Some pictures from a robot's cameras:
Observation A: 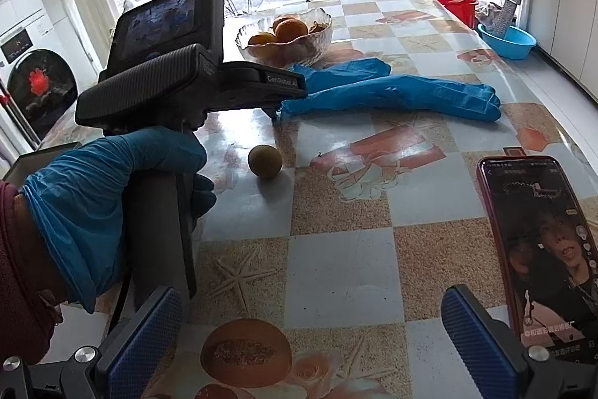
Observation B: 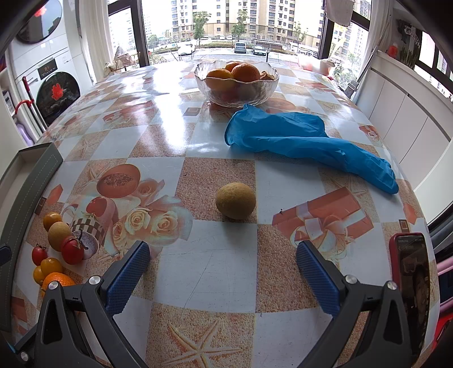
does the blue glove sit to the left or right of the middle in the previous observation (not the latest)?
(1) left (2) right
1
